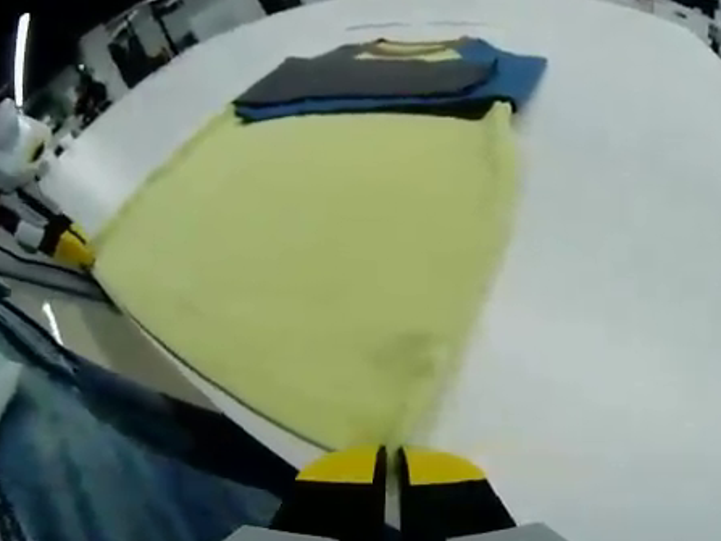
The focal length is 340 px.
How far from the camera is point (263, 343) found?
156mm

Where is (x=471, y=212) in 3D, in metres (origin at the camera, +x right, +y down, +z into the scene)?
(0.057, -0.031, 0.170)

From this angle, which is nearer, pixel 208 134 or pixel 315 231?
pixel 315 231

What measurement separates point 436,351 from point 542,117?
0.655ft

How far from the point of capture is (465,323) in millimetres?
134

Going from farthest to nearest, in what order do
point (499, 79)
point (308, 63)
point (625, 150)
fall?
point (308, 63), point (499, 79), point (625, 150)

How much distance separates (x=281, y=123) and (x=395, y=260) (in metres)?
0.218

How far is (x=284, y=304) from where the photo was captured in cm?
16.6

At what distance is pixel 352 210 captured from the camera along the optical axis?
19.4cm

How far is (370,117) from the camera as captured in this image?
0.264 meters

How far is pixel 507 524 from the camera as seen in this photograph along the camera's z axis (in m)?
0.057

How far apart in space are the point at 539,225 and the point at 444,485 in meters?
0.130

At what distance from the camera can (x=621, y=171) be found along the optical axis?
16.2 cm

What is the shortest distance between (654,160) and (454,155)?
14.5cm

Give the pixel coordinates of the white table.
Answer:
[657,297]

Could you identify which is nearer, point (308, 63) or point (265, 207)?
point (265, 207)

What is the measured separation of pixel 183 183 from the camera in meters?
0.293

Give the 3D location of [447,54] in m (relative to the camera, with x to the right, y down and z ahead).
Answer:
(0.091, -0.248, 0.323)
